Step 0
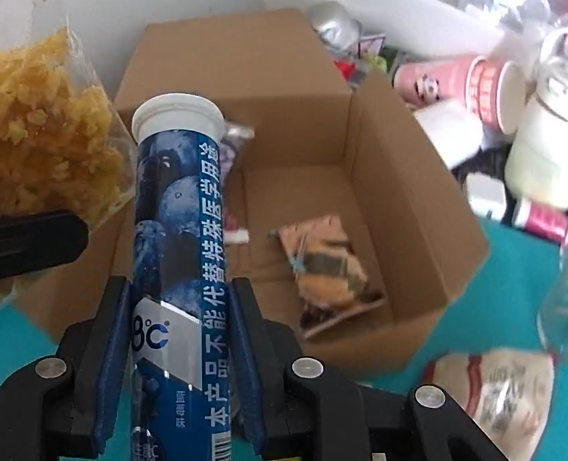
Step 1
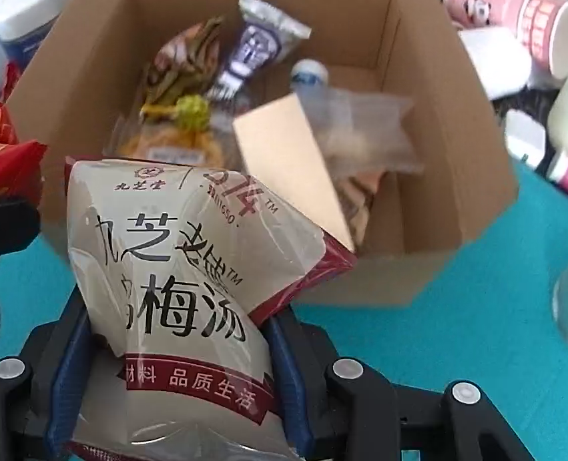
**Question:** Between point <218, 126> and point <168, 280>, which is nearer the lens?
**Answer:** Point <168, 280>.

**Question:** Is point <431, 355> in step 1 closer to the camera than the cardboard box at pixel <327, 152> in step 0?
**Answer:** Yes.

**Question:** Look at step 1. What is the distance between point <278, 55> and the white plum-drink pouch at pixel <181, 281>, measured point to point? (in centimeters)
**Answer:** Approx. 27.3 cm.

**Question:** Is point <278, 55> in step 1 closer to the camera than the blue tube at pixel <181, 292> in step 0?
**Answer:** No.

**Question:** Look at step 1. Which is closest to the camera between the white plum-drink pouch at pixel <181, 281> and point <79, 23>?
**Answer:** The white plum-drink pouch at pixel <181, 281>.

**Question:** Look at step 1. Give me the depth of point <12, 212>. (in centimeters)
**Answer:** Approx. 10.1 cm.

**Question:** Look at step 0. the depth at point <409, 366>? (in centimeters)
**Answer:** Approx. 28.7 cm.

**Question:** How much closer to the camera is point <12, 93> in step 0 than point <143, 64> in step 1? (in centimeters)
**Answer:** 26.2 cm.

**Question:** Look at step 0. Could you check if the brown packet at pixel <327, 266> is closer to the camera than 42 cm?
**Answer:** Yes.

